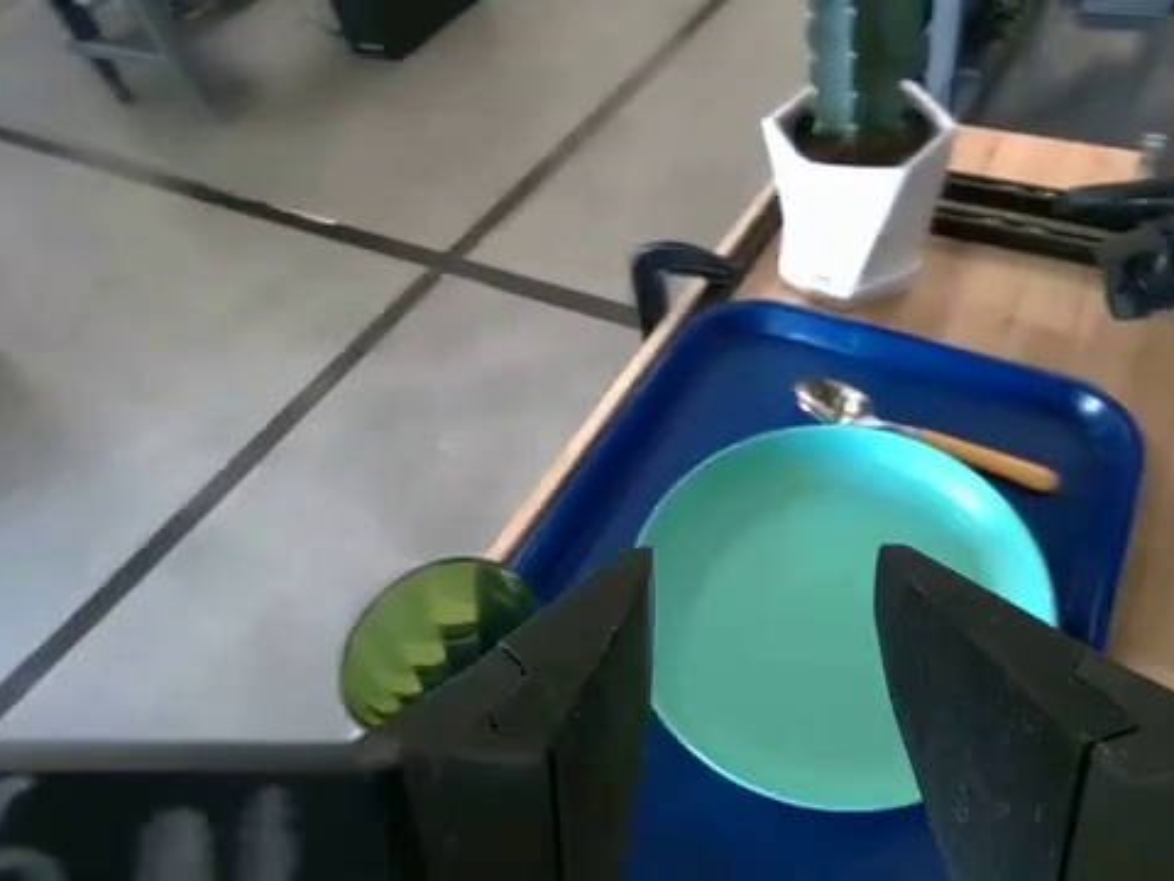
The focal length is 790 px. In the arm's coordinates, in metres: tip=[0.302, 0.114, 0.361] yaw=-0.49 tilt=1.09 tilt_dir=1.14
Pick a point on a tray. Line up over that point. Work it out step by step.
Tray: pixel (717, 823)
Where the gripper would land: below the image
Offset right in the image ~ -0.052 m
Offset up in the image ~ 0.082 m
Image right, in the arm's axes = (cos(yaw), sin(yaw)) = (cos(-0.49), sin(-0.49)) = (0.882, -0.471)
Image up, in the arm's axes = (-sin(yaw), cos(yaw)) = (0.471, 0.882)
Move = offset right * image right + offset up * image up = -0.052 * (0.882, -0.471) + 0.082 * (0.471, 0.882) = (-0.007, 0.097) m
Target = tip + move = (0.302, 0.114) + (-0.007, 0.097) = (0.295, 0.211) m
Distance to move = sqrt((-0.007)**2 + 0.097**2) = 0.097 m
Lined up to begin with (within 0.02 m)? 0.097 >= 0.02, so no
